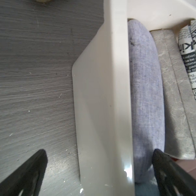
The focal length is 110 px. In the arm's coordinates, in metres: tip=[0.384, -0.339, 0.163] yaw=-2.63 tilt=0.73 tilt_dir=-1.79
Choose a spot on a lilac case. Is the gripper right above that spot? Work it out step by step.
Lilac case: pixel (145, 95)
Where the gripper would land: (59, 125)
Offset right in the picture ≈ 0.039 m
Offset up in the picture ≈ 0.049 m
Picture right, in the arm's axes = (cos(yaw), sin(yaw)) = (cos(-2.63), sin(-2.63)) = (-0.872, -0.490)
Picture up, in the arm's axes = (-sin(yaw), cos(yaw)) = (0.490, -0.872)
Move = offset right × picture right + offset up × picture up = 0.039 × (-0.872, -0.490) + 0.049 × (0.490, -0.872) = (-0.010, -0.062) m
Target = tip + move = (0.384, -0.339) + (-0.010, -0.062) = (0.374, -0.401) m
Length of the move = √((-0.010)² + (-0.062)²) = 0.063 m
Lined up (within 0.02 m)? 0.063 ≥ 0.02, so no
